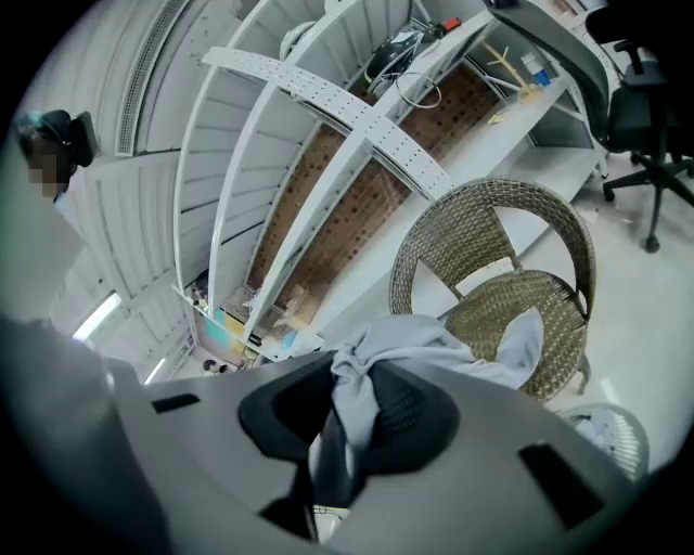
Prompt: Please identify which of pixel (x=349, y=236) and pixel (x=242, y=282) is nearest the camera.
Response: pixel (x=349, y=236)

Prompt: Estimate how far from the lens pixel (x=316, y=297) is. Roughly is fine.
Response: 1.3 m

Prompt: What is the distance between the camera and pixel (x=465, y=288)? Roughly is fine.
Response: 0.5 m

Prompt: I want to know how far pixel (x=363, y=179) is from the camera. Roughly is fine.
Response: 1.1 m

